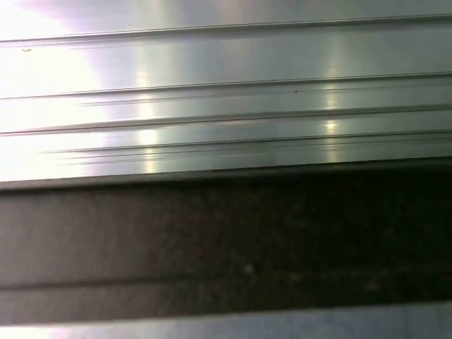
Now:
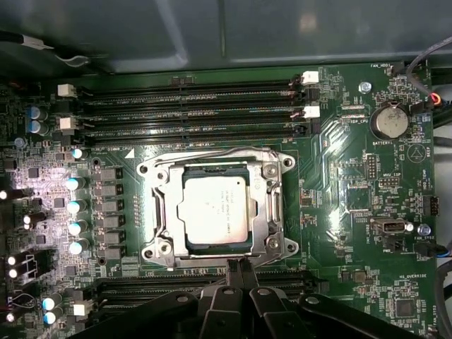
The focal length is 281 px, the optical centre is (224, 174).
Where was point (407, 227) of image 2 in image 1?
out of view
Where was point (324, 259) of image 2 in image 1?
out of view
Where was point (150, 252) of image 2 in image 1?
out of view
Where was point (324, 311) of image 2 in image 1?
on the gripper
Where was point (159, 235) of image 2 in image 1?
out of view
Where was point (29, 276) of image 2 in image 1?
out of view
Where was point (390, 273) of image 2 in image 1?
out of view
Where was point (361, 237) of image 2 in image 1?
out of view
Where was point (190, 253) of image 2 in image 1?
out of view
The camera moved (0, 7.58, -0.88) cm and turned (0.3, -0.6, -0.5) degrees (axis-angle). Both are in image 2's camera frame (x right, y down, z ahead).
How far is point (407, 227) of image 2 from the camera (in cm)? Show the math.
In image 1: out of view, so can't triangulate
Depth ≈ 17.0 cm
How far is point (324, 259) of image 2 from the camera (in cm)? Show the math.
In image 1: out of view, so can't triangulate
Depth ≈ 18.4 cm
